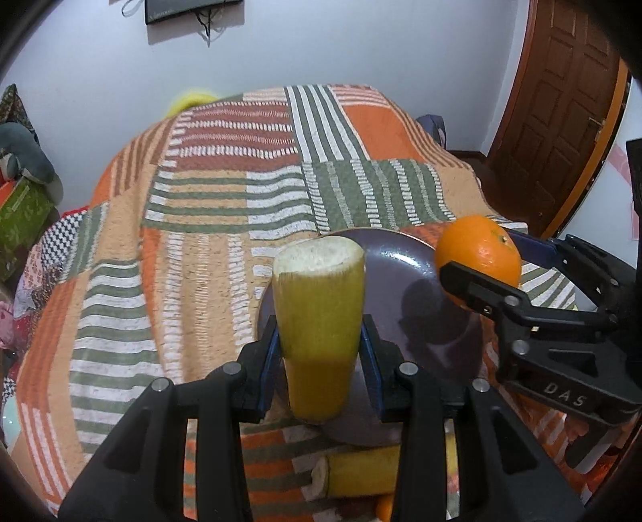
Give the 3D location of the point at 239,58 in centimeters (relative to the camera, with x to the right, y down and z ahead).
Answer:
(-35.0, -85.2, 74.7)

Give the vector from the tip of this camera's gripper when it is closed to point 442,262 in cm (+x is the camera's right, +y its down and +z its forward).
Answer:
(7.0, -3.3, 0.1)

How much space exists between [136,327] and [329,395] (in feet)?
0.657

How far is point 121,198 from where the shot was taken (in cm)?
25.5

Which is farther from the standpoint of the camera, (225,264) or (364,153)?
(364,153)

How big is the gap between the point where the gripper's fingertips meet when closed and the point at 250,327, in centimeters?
8.4

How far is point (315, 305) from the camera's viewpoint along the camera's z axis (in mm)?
87

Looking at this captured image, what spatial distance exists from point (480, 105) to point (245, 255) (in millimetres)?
2018

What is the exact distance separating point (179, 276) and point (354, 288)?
0.176 metres

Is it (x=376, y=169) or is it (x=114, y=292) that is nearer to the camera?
(x=114, y=292)

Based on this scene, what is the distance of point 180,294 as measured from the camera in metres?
0.186

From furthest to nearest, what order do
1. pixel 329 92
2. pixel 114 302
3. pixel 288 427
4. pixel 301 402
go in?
pixel 329 92
pixel 114 302
pixel 288 427
pixel 301 402

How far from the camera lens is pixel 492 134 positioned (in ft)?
4.898

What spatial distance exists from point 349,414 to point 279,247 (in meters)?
0.171

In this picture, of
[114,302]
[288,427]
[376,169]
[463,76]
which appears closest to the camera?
[288,427]

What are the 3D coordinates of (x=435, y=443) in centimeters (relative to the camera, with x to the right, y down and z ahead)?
(2.8, 4.5, 4.3)

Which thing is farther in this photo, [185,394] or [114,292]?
[114,292]

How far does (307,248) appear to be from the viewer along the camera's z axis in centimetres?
9.4

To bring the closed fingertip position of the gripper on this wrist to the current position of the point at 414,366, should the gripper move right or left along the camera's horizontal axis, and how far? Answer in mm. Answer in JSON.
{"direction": "right", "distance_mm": 32}

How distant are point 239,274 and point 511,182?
83.61 inches

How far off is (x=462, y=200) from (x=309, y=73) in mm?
985

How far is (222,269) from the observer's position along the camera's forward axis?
0.223 m

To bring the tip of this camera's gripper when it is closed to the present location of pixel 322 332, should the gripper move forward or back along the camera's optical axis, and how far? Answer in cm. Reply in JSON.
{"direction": "back", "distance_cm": 4.0}

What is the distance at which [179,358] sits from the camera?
0.153 metres

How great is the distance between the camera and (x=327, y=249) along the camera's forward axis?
0.093 meters

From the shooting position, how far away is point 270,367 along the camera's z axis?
0.267ft

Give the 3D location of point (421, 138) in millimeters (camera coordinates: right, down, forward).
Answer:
(209, -252, 442)
